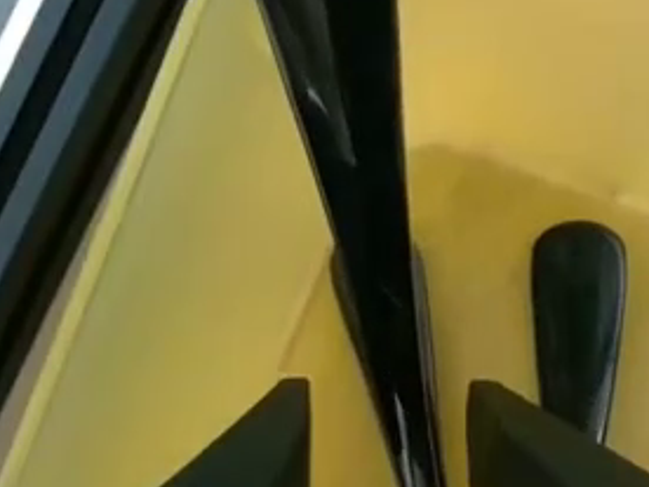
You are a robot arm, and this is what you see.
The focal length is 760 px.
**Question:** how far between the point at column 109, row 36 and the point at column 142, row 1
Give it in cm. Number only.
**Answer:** 1.0

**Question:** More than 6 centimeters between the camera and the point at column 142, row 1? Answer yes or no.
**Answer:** Yes

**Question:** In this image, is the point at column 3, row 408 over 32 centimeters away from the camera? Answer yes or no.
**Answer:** No

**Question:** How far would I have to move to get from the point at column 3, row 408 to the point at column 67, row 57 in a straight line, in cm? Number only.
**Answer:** 7.5

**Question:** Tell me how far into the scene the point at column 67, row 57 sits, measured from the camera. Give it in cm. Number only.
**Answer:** 15.2

